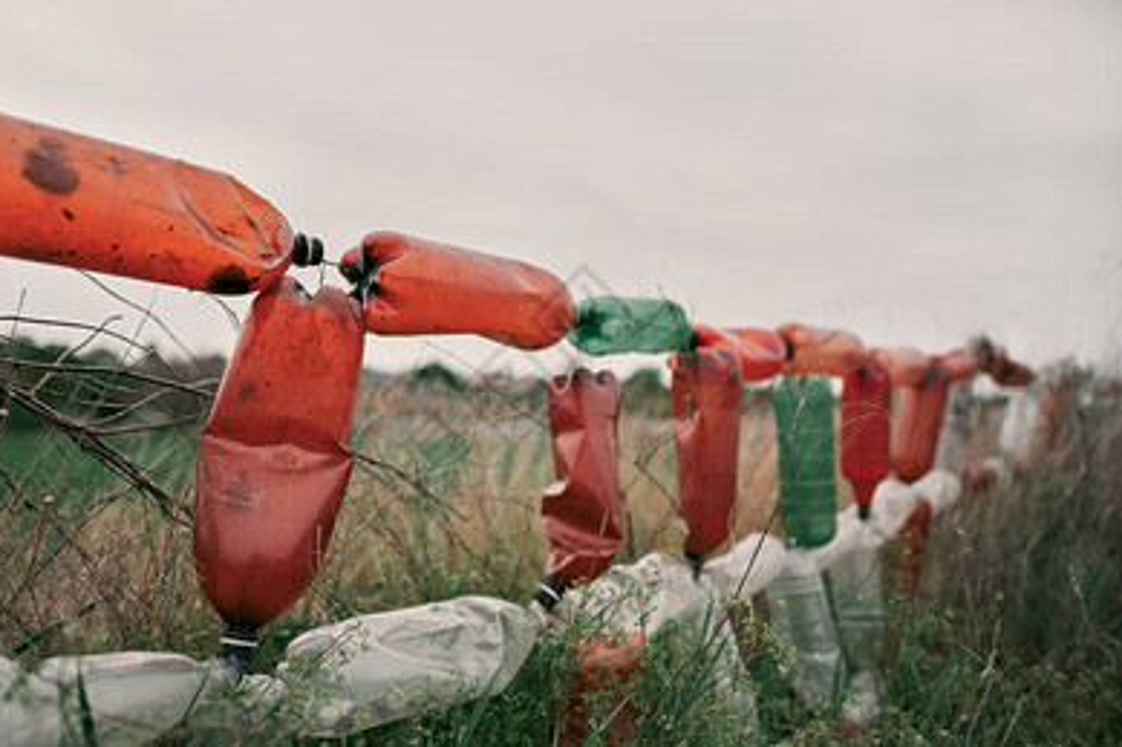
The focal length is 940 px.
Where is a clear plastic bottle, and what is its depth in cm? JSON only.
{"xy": [809, 630], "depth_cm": 142.2}
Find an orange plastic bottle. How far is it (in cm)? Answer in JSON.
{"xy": [70, 200], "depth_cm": 76.0}
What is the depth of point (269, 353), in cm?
85.8
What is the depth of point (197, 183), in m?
0.836
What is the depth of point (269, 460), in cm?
85.3
